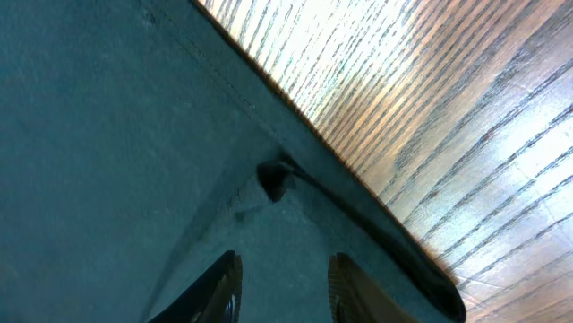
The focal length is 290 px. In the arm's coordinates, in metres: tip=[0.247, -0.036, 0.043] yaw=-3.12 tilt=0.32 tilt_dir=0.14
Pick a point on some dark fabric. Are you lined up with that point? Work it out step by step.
Dark fabric: pixel (144, 120)
Where the gripper would land: (318, 188)
Offset right in the image ≈ -0.099 m
Offset up in the image ≈ 0.021 m
Image right, in the arm's axes = (cos(yaw), sin(yaw)) = (cos(-3.12), sin(-3.12)) = (-1.000, -0.022)
Image up, in the arm's axes = (-sin(yaw), cos(yaw)) = (0.022, -1.000)
Move = offset right × image right + offset up × image up = -0.099 × (-1.000, -0.022) + 0.021 × (0.022, -1.000) = (0.099, -0.019) m
Goal = tip + move = (0.247, -0.036) + (0.099, -0.019) = (0.346, -0.055) m
Distance to move = √(0.099² + (-0.019)²) = 0.101 m
Lined up (within 0.02 m)? 0.101 ≥ 0.02, so no
